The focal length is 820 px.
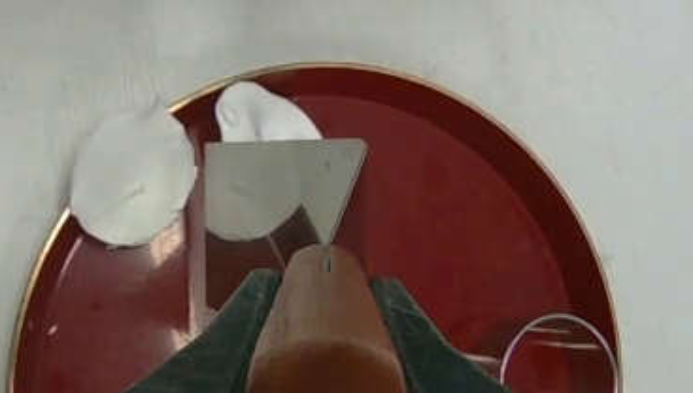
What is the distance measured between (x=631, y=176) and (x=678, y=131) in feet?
0.155

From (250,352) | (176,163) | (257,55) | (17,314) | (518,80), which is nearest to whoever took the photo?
(250,352)

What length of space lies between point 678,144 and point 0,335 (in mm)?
390

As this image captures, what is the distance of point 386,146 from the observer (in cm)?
42.5

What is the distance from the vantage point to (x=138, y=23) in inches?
15.38

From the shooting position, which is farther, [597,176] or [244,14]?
[597,176]

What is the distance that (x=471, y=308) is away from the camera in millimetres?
430

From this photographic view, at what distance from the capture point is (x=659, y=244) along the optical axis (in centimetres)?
48.4

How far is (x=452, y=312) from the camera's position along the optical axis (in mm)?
426

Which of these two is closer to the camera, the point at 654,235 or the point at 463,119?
the point at 463,119

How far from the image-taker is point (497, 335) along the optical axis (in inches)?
17.03

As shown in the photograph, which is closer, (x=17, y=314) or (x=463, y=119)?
(x=17, y=314)

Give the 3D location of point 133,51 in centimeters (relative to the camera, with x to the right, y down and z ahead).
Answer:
(-10.1, -6.9, 38.8)

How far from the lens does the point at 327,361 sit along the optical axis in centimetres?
8.6

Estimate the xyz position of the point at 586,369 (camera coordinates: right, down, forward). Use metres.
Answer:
(0.126, 0.091, 0.432)

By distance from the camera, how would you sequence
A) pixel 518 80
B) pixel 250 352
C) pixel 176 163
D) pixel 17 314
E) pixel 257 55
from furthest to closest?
pixel 518 80, pixel 257 55, pixel 176 163, pixel 17 314, pixel 250 352

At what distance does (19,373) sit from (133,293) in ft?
0.193

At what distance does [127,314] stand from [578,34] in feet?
0.980

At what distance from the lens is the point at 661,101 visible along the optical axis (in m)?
0.496

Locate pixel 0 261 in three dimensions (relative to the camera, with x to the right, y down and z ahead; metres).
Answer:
(-0.152, 0.029, 0.357)

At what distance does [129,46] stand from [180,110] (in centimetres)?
4.5

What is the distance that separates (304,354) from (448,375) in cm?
2.0

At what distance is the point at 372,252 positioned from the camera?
0.415 m
